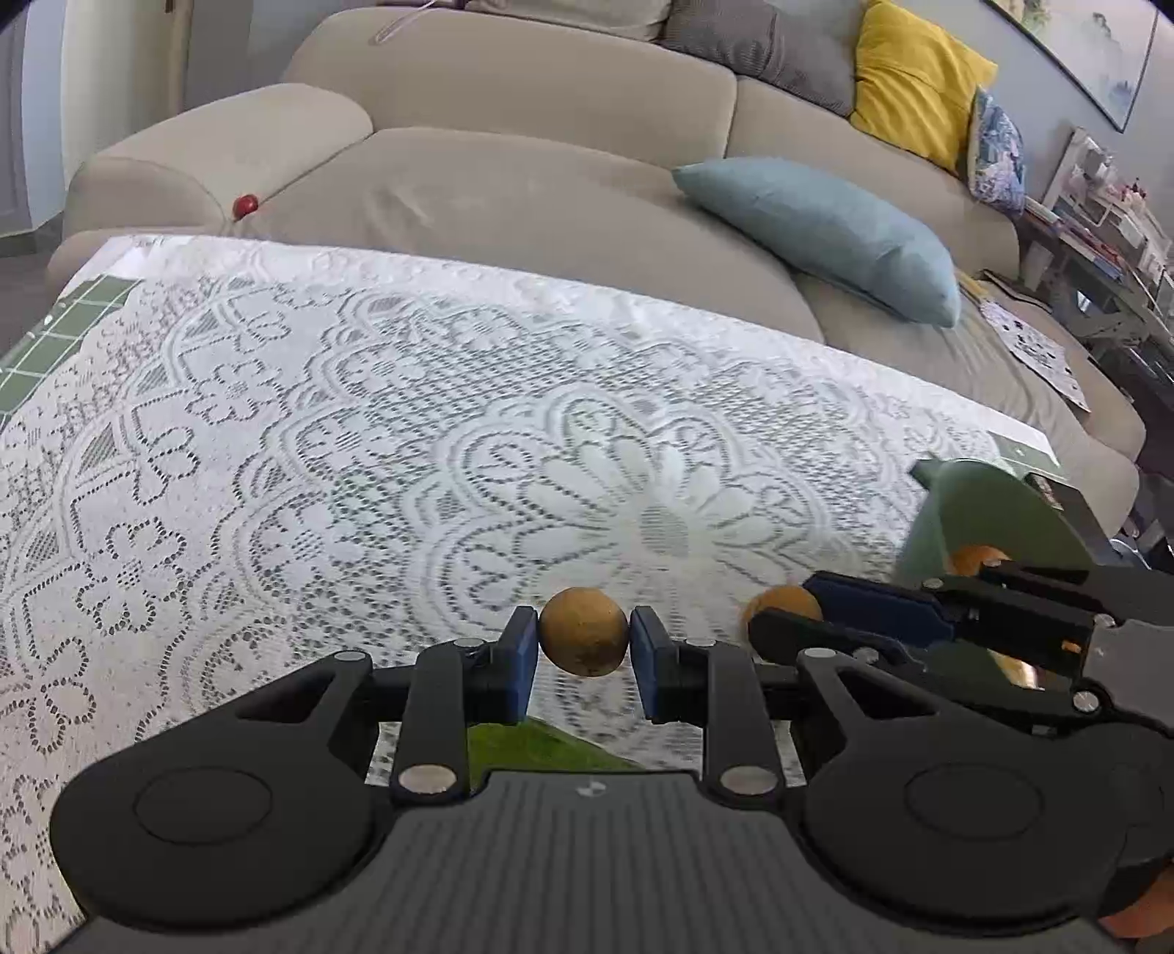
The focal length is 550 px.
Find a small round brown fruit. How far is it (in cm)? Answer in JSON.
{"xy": [585, 643], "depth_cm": 13.7}
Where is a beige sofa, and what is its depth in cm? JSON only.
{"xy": [514, 184], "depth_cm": 61.8}
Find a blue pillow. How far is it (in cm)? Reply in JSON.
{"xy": [822, 228], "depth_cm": 63.4}
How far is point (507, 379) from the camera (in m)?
0.353
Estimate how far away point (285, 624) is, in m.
0.203
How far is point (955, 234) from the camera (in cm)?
110.6
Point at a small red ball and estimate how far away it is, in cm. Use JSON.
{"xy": [246, 204], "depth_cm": 51.1}
